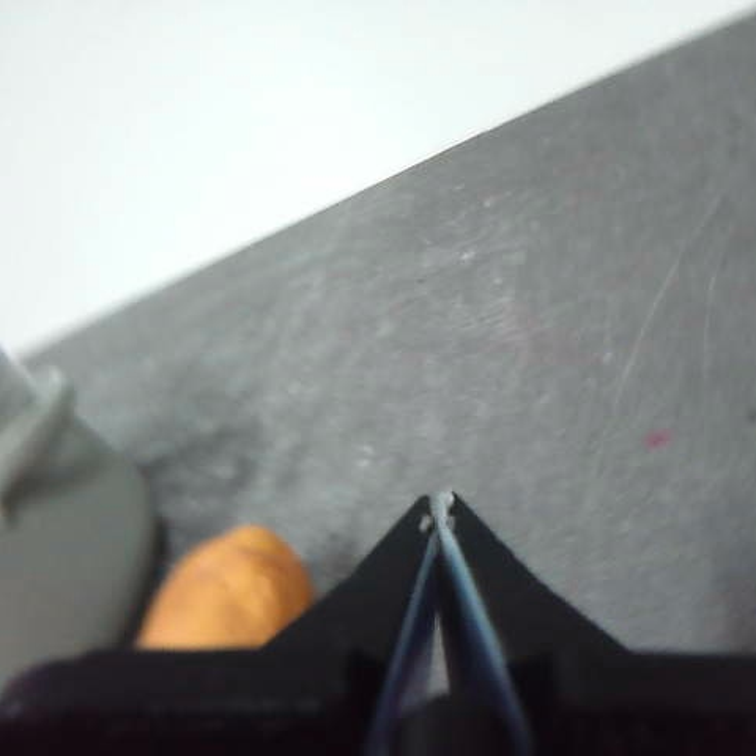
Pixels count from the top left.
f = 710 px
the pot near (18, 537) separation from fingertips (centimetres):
24.7
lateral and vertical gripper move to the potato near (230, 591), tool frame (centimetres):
left: 7.7, then down: 9.7
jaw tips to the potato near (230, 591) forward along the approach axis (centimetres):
10.2
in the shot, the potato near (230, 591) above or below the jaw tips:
below
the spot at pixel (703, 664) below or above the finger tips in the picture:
below
